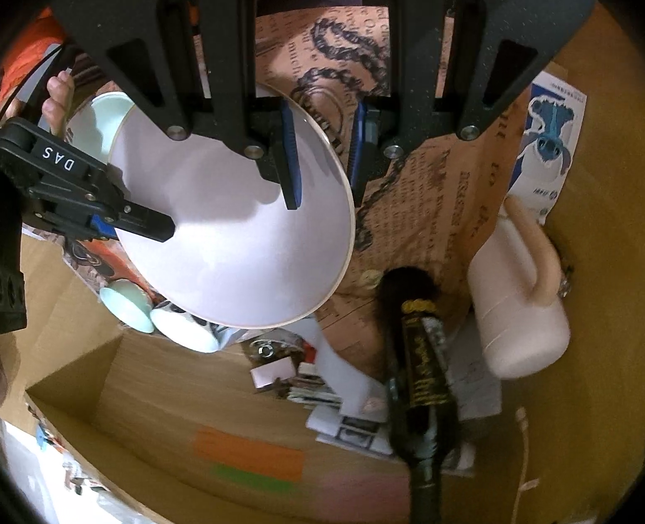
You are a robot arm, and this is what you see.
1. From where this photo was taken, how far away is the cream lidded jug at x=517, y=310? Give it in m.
0.144
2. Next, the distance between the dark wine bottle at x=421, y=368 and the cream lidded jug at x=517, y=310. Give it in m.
0.098
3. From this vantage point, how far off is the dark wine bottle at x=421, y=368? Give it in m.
0.201
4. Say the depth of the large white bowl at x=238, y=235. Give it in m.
0.176
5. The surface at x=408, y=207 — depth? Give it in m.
0.223
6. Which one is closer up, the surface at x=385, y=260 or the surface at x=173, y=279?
surface at x=173, y=279
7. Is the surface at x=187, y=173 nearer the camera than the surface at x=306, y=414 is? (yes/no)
Yes
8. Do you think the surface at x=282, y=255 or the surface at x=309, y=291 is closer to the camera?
surface at x=309, y=291
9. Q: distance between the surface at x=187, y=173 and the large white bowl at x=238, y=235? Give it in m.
0.059
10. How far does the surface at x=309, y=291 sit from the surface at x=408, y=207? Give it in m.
0.134
